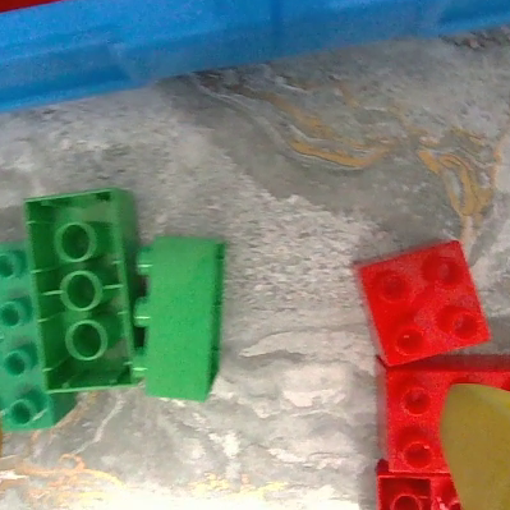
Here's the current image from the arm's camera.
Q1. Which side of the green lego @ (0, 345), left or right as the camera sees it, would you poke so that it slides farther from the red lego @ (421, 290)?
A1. right

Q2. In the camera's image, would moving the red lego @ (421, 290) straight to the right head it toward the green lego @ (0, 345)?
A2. no

